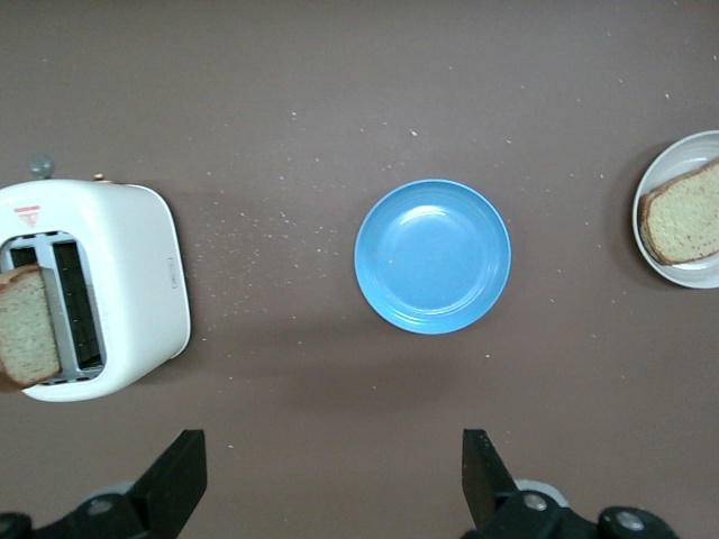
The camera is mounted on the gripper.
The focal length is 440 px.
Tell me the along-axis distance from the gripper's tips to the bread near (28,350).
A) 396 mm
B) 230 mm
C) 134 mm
B
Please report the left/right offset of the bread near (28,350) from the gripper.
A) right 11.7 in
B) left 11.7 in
B
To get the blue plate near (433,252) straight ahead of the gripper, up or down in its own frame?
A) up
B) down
A
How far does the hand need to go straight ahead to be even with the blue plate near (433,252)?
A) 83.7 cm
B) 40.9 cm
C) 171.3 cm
B
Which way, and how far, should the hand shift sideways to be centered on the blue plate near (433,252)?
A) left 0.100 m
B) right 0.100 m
B
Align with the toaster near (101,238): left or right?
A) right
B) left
B
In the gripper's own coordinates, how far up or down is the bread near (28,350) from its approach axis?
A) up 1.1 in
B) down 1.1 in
B
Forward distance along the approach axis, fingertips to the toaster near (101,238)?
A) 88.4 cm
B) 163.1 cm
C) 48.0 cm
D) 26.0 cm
D
